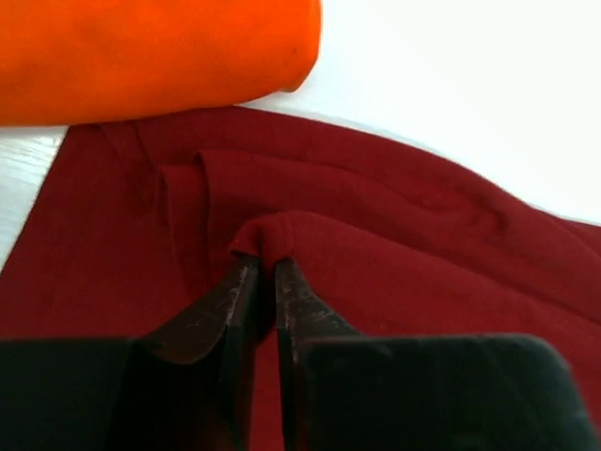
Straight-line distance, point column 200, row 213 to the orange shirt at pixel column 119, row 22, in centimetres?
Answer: 8.3 cm
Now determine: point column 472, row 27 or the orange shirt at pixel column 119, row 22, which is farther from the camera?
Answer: Point column 472, row 27
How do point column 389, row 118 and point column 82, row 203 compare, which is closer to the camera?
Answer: Point column 82, row 203
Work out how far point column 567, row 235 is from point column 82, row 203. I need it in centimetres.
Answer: 27.2 cm
